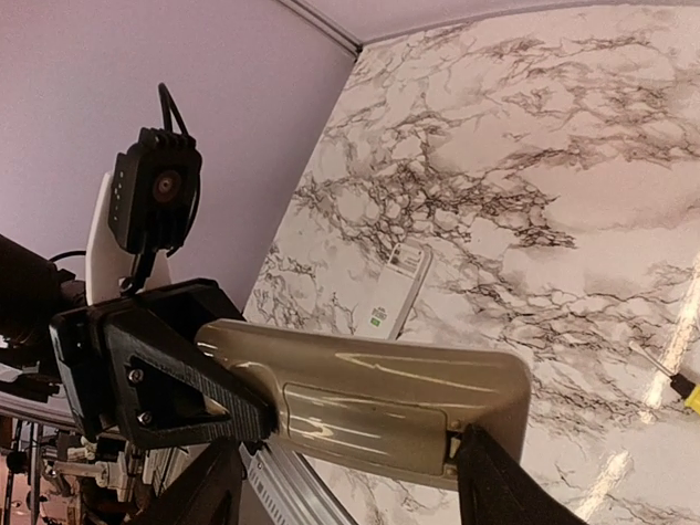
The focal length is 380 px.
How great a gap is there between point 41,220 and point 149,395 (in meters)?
0.63

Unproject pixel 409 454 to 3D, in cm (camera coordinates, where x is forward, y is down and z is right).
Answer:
(10.2, 5.7, 1.8)

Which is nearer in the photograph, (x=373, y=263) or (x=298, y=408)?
(x=298, y=408)

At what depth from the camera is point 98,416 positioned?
0.473ft

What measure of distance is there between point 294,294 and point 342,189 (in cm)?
19.0

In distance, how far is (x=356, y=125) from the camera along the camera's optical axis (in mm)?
646

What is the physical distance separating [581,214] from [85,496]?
12.511 feet

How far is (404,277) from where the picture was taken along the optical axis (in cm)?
44.3

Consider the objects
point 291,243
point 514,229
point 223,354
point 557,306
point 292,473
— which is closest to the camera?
point 223,354

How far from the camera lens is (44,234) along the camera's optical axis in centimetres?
54.1

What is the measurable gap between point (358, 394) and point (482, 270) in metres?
0.30

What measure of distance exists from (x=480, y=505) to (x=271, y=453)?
0.55 metres

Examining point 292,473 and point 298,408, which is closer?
point 298,408

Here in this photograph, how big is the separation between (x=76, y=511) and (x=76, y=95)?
11.773 feet

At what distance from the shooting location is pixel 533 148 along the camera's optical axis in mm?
372

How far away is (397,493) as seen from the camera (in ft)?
1.20

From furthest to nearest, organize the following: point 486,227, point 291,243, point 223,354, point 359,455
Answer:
point 291,243, point 486,227, point 223,354, point 359,455

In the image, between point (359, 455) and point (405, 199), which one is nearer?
point (359, 455)

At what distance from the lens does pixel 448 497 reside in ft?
1.05

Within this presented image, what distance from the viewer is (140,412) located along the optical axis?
0.14m

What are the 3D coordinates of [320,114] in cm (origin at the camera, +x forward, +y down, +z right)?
(80.1, -32.8, -6.5)

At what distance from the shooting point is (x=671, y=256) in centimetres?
23.8

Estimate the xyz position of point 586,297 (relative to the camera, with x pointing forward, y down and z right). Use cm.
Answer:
(29.1, 3.1, 20.8)
